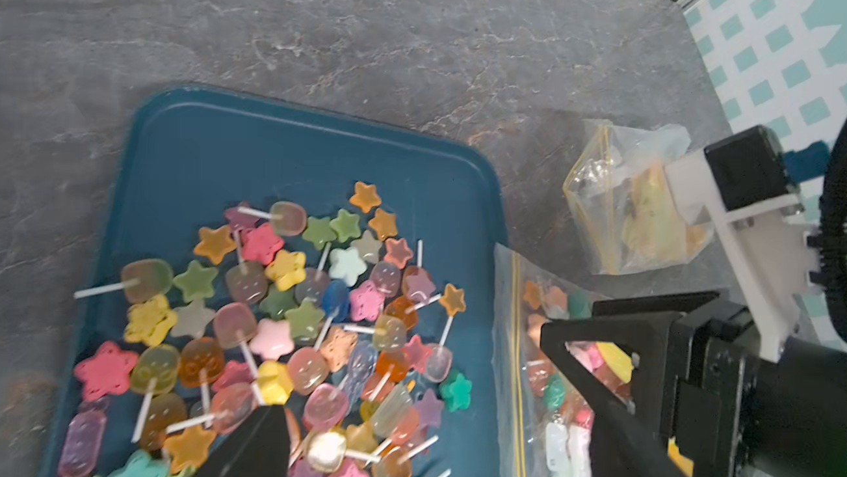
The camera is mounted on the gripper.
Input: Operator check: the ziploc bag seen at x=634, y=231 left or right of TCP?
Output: Right, I think.
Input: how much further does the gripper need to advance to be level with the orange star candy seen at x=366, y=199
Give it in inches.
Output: 8.4 in from the fingertips.
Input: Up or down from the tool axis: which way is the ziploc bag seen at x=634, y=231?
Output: It's down.
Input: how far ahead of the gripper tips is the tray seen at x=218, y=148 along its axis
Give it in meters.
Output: 0.198 m more.
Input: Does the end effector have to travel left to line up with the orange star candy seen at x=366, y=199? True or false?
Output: True.
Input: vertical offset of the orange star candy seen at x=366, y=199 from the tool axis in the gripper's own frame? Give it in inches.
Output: The gripper should go 2.5 in down.
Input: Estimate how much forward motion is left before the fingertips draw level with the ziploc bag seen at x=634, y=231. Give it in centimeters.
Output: Around 29.2 cm to go.
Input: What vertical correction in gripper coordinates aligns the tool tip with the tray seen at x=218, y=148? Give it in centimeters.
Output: The gripper should go 2.0 cm down.
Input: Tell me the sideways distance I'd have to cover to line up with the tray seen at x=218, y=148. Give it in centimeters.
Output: It comes to 13.9 cm left.
